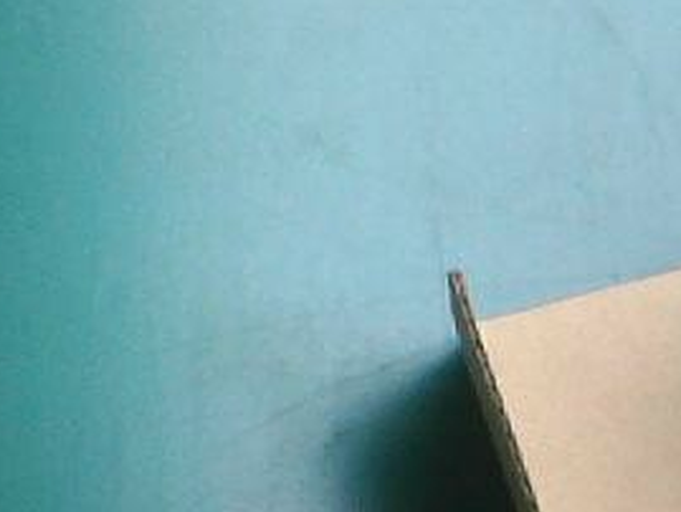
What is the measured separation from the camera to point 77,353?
1.061ft

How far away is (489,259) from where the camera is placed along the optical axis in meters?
0.346

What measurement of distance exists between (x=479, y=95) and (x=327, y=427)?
10.5cm

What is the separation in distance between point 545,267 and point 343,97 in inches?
2.86

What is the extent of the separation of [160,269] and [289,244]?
0.036m

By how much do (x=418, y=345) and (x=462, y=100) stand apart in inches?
2.86

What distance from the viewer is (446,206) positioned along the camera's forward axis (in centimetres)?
34.9

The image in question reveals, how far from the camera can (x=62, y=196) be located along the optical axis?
336 millimetres

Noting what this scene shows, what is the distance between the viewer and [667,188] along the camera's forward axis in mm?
359

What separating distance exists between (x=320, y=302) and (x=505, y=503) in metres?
0.070

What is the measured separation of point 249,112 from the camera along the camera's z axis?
35.0 centimetres

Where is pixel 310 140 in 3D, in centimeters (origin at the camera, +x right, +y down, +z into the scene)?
(-0.9, -3.2, 35.0)

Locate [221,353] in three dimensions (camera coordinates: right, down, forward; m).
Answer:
(-0.031, 0.026, 0.329)

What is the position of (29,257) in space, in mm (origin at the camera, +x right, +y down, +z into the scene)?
(-83, 0, 330)

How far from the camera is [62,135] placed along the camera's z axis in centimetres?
34.1

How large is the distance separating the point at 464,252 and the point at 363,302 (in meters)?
0.031

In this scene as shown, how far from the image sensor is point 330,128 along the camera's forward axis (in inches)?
13.87

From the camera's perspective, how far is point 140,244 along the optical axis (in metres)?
0.335
